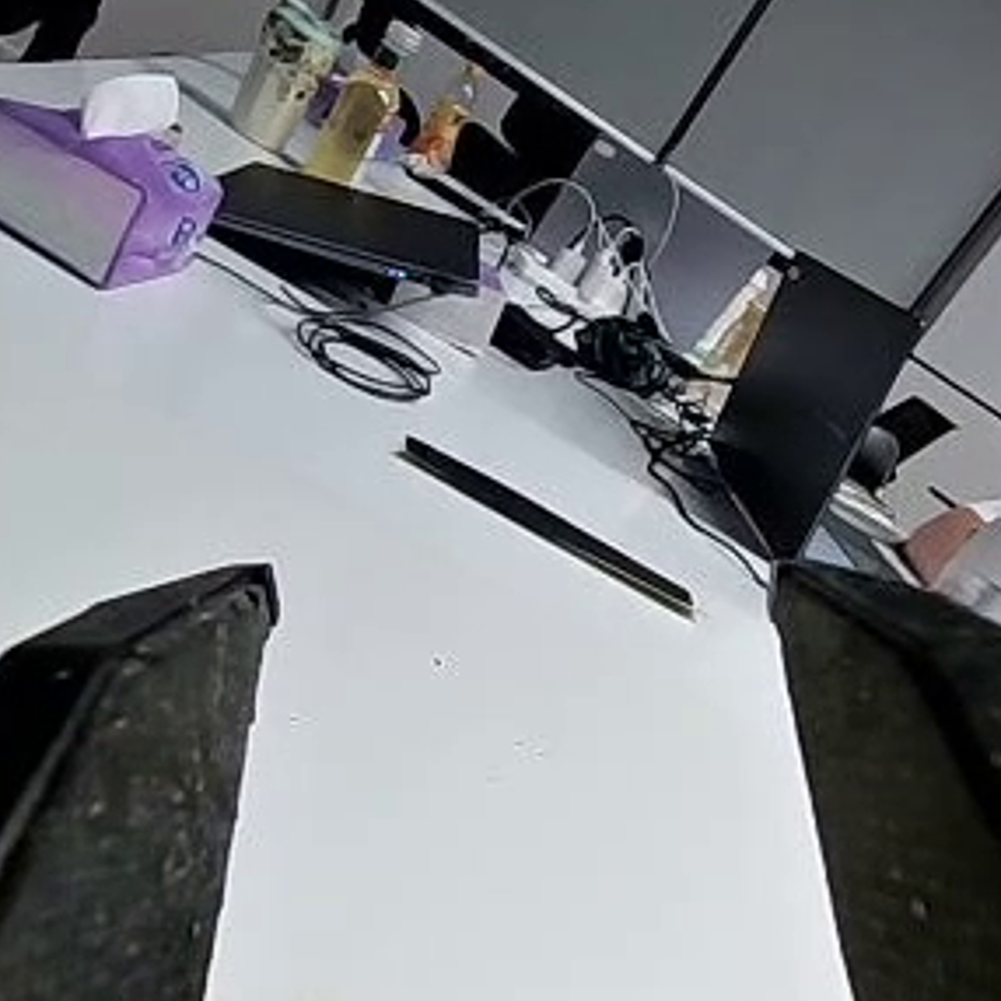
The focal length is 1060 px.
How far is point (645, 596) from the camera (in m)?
0.650
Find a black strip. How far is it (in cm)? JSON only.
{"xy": [547, 523], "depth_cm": 65.4}
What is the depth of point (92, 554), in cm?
35.4
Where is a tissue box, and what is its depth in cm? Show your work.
Location: (82, 194)
Edge pixels: (71, 110), (102, 289)
Apparent size = sqrt((102 - 71)^2 + (289 - 110)^2) = 182 px
Physical size: about 9.2 cm
Depth = focal length * physical size / apparent size = 1060 * 9.2 / 182 = 53.6 cm
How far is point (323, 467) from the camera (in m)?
0.525
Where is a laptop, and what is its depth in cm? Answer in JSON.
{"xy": [810, 407], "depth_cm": 94.2}
